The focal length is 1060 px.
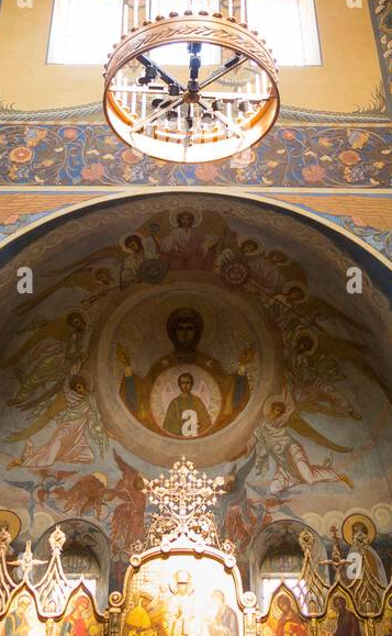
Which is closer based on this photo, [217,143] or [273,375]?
[217,143]

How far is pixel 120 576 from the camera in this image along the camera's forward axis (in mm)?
10677

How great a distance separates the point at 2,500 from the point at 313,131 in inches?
192

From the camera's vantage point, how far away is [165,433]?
1141cm

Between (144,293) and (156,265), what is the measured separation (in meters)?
0.39

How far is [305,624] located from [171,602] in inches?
44.0

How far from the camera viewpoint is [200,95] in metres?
9.09

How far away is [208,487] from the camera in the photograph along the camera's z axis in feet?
34.7

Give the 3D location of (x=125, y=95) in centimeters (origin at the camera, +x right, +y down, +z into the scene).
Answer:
(-68, -214, 1005)

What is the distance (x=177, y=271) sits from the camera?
37.7ft

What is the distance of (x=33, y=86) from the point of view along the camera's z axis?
11143 millimetres

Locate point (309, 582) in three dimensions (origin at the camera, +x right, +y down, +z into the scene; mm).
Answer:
(931, 2157, 9104)

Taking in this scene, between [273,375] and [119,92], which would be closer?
[119,92]

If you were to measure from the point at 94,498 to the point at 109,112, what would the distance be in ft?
13.5

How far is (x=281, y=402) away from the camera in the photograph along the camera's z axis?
11.5 m

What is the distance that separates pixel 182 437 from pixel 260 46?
4.51 meters

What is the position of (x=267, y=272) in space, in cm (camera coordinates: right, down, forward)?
(75, -49, 1129)

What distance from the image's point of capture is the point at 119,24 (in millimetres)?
12026

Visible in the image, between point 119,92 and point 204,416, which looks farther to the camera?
point 204,416

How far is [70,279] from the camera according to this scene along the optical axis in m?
11.2

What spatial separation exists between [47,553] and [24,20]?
224 inches
